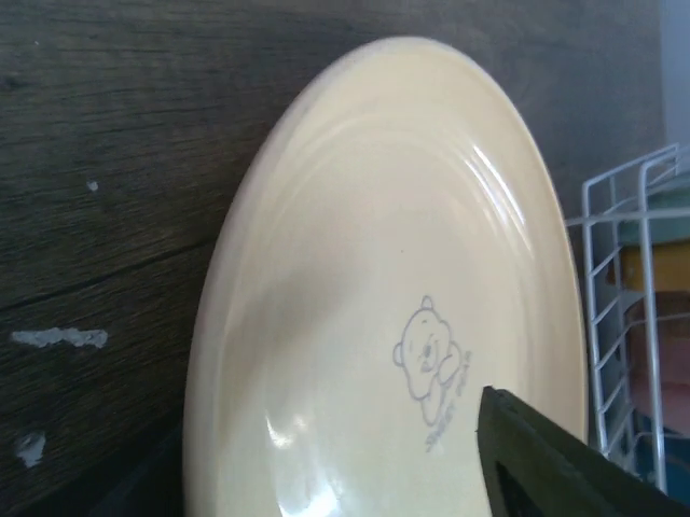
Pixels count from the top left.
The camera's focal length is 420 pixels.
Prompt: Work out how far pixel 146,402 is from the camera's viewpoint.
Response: 88 mm

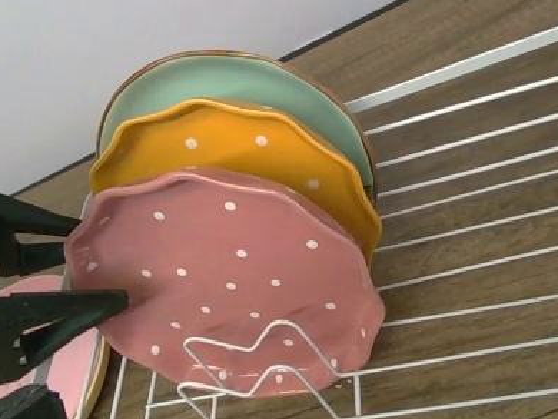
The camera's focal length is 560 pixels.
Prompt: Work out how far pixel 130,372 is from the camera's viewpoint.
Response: 486 mm

